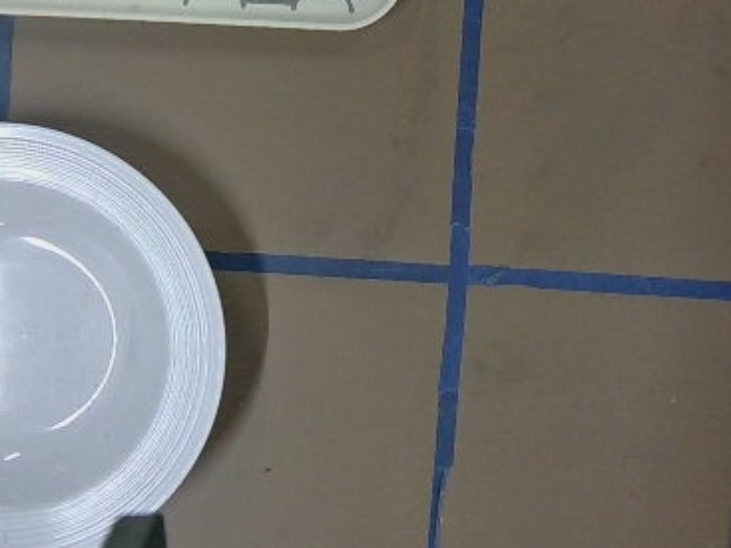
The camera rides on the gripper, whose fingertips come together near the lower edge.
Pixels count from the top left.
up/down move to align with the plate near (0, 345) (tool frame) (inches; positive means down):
2.2
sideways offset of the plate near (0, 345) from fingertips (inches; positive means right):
-8.1
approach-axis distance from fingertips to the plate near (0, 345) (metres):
0.315
